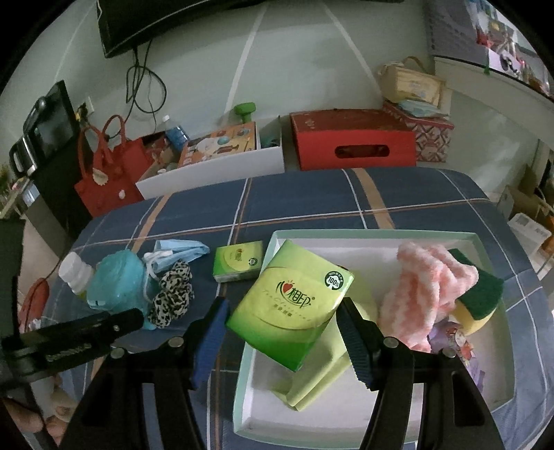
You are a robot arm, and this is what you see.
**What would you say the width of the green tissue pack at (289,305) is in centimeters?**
4.4 cm

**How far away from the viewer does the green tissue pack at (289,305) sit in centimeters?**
10.7 cm

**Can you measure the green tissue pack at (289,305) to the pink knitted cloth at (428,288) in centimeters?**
11.8 cm

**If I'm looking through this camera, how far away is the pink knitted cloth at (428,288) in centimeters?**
13.8 cm

